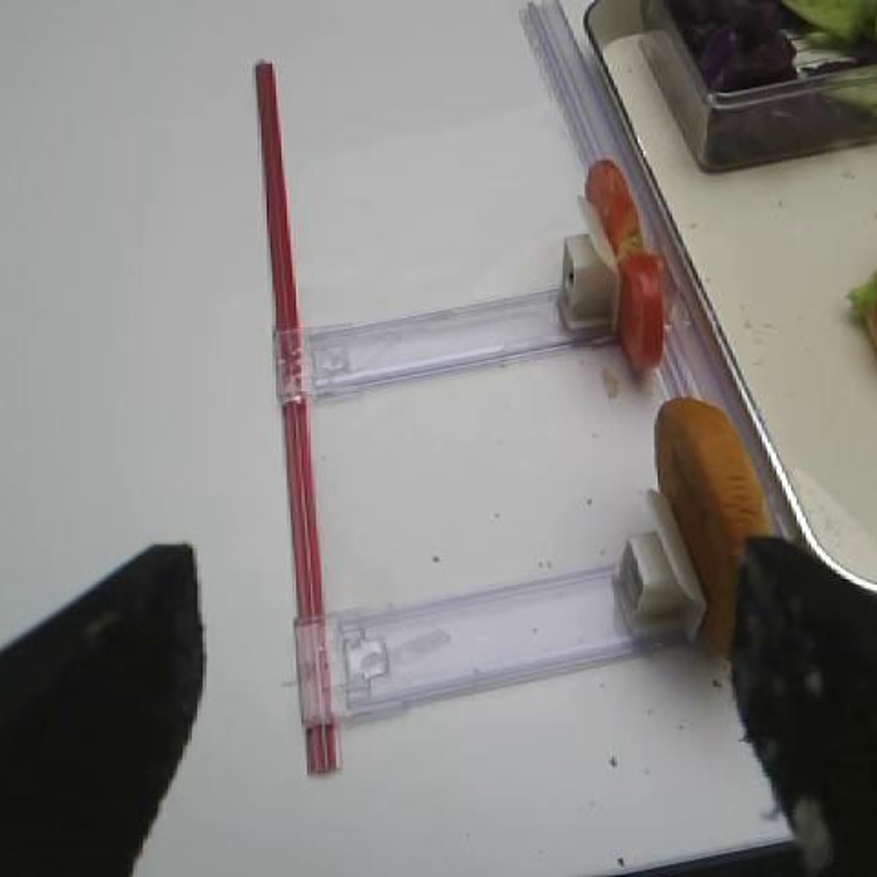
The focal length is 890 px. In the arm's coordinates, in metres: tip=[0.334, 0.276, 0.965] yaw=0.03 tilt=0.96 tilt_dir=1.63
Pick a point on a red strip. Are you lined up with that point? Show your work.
Red strip: pixel (304, 521)
Spot straight below the gripper: (488, 831)
Gap right in the picture ≈ -0.073 m
Gap up in the picture ≈ 0.115 m
Picture right, in the arm's axes = (cos(yaw), sin(yaw)) = (cos(0.03), sin(0.03)) = (1.000, 0.030)
Picture up, in the arm's axes = (-sin(yaw), cos(yaw)) = (-0.030, 1.000)
Move = gap right × picture right + gap up × picture up = -0.073 × (1.000, 0.030) + 0.115 × (-0.030, 1.000) = (-0.076, 0.113) m
New position = tip + move = (0.334, 0.276) + (-0.076, 0.113) = (0.258, 0.389) m
Length of the move = √((-0.076)² + 0.113²) = 0.136 m
Lined up (within 0.02 m)? 0.136 ≥ 0.02, so no
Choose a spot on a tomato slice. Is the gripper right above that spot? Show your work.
Tomato slice: pixel (640, 269)
Spot straight below the gripper: (488, 831)
Gap right in the picture ≈ 0.065 m
Gap up in the picture ≈ 0.191 m
Picture right, in the arm's axes = (cos(yaw), sin(yaw)) = (cos(0.03), sin(0.03)) = (1.000, 0.030)
Picture up, in the arm's axes = (-sin(yaw), cos(yaw)) = (-0.030, 1.000)
Move = gap right × picture right + gap up × picture up = 0.065 × (1.000, 0.030) + 0.191 × (-0.030, 1.000) = (0.059, 0.193) m
New position = tip + move = (0.334, 0.276) + (0.059, 0.193) = (0.393, 0.469) m
Length of the move = √(0.059² + 0.193²) = 0.202 m
Lined up (within 0.02 m)? 0.202 ≥ 0.02, so no
